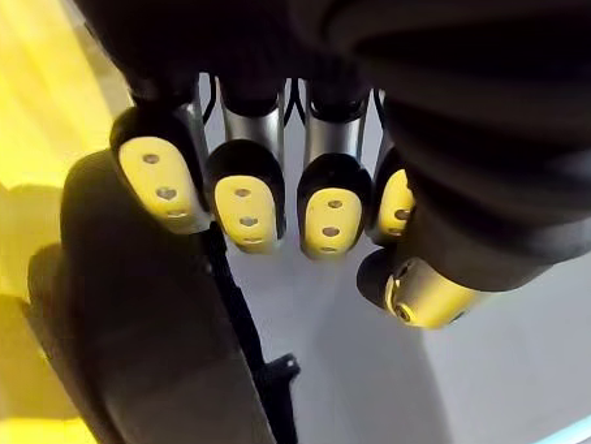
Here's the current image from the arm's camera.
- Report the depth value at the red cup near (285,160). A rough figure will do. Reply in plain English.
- I'd need a view that shows the red cup, and this one doesn't.
- Find any housing and give the pixel.
- (164,373)
